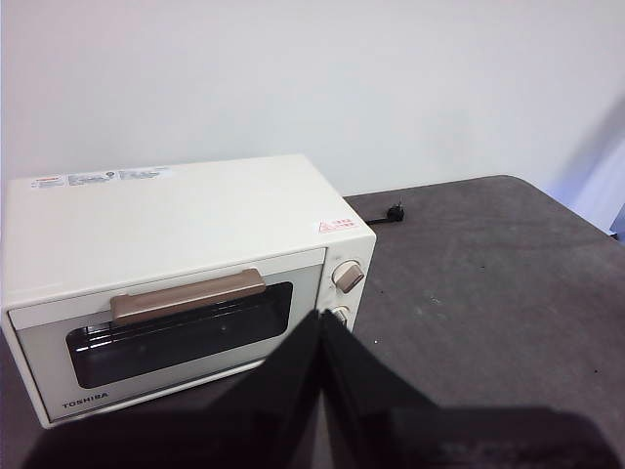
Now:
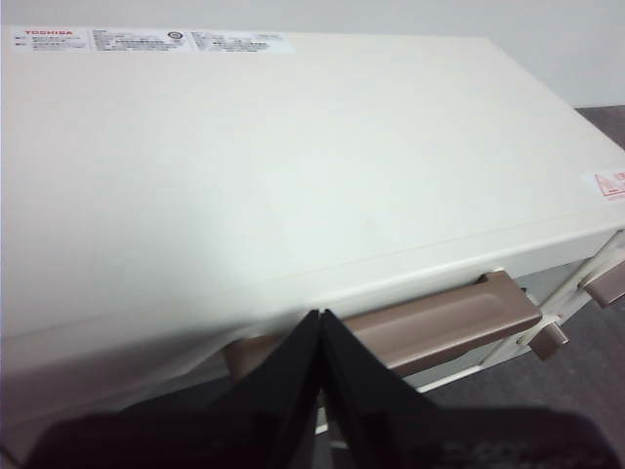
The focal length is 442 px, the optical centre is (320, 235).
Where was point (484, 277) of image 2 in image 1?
[243, 270]
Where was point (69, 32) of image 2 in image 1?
[57, 178]
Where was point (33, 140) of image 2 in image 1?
[37, 227]
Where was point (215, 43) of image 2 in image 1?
[131, 175]
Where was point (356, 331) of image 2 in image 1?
[170, 292]
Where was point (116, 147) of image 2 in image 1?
[73, 227]
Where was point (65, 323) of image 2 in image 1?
[46, 287]
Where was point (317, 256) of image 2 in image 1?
[153, 262]
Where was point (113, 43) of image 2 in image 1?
[77, 181]
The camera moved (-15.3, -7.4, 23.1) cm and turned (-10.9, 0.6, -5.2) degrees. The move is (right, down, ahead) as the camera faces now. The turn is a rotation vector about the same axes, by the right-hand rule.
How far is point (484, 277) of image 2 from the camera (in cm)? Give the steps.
Match in image 1: (243, 270)
Lens distortion: small
Corrected for the turn = (243, 270) rotated by (10.9, -0.6, 5.2) degrees = (239, 178)
Shift in x = 239 - 484 = -245 px
Pixels from centre = 239 - 320 = -81 px
Depth = (focal length · move right - pixels from centre · move ahead) / shift = (442 · (-15.3) - (-81) · 23.1) / (-245) = (-6762.6 - (-1871.1)) / (-245) = -4891.5 / (-245) = 20.0 cm
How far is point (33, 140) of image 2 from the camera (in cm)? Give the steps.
Match in image 1: (37, 227)
Lens distortion: small
Corrected for the turn = (37, 227) rotated by (10.9, -0.6, 5.2) degrees = (28, 114)
Shift in y = 114 - 140 = -26 px
Pixels from centre = 114 - 235 = -121 px
Depth = (focal length · move down - pixels from centre · move ahead) / shift = (442 · (-7.4) - (-121) · 23.1) / (-26) = (-3270.8 - (-2795.1)) / (-26) = -475.7 / (-26) = 18.3 cm
